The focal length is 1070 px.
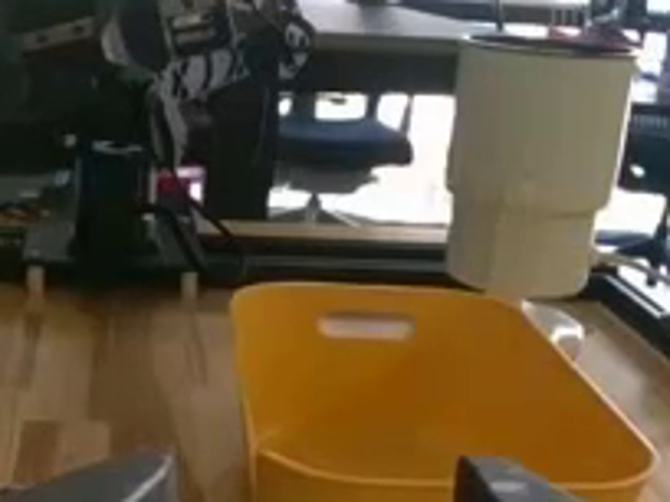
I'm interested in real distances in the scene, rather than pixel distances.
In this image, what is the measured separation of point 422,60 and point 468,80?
0.525 metres

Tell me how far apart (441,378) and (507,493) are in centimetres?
46.5

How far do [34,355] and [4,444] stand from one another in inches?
4.31

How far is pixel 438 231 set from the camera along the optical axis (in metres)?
0.904

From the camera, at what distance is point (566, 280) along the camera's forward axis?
67.9cm

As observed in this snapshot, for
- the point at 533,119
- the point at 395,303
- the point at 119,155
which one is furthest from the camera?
the point at 119,155

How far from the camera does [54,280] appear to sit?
28.57 inches

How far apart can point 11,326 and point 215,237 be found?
0.654ft

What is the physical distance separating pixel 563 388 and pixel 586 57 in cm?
22.7

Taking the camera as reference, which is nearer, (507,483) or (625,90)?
(507,483)

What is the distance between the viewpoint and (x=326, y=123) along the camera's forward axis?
276.7 centimetres

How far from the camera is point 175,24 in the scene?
58.9 cm

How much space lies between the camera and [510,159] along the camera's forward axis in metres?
0.644

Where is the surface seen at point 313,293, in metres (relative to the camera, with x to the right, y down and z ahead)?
(-0.012, 0.022, 0.528)

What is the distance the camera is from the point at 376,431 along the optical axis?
1.803 feet

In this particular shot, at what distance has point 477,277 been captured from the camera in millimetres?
679

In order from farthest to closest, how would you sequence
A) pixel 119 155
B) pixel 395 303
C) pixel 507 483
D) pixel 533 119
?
pixel 119 155 → pixel 533 119 → pixel 395 303 → pixel 507 483

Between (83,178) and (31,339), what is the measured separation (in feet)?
0.464

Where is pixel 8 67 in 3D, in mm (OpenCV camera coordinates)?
(-175, -98, 558)

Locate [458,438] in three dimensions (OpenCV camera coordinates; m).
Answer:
(0.062, 0.097, 0.551)

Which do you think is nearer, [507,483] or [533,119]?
[507,483]

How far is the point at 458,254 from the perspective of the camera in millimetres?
694
